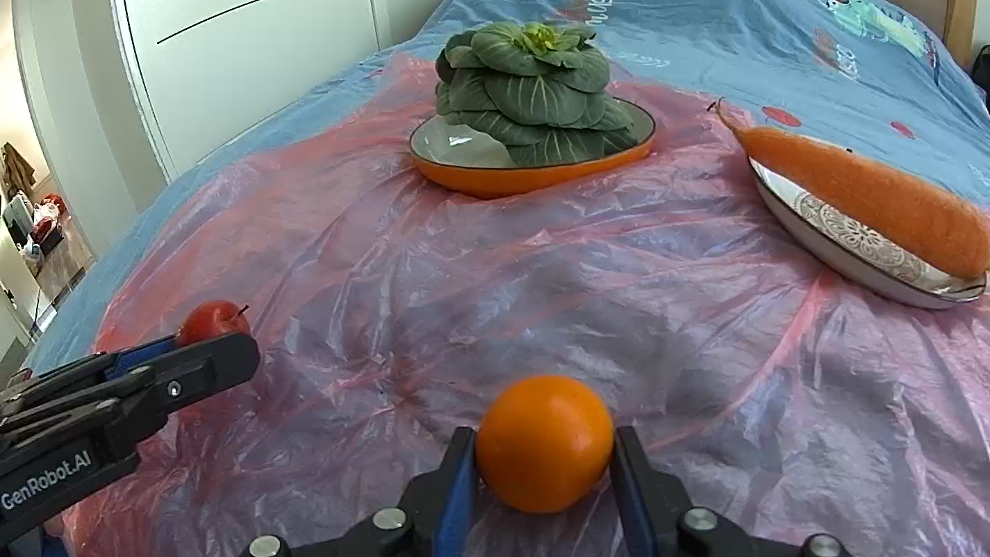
What's the grasp width for the orange? Use a full sentence. Answer: For the orange, the width is 0.038 meters.
For my depth test, please say which of the carrot and the pink plastic sheet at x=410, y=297 is the farther object. Use a full sentence. Answer: When the carrot and the pink plastic sheet are compared by camera distance, the farther is the carrot.
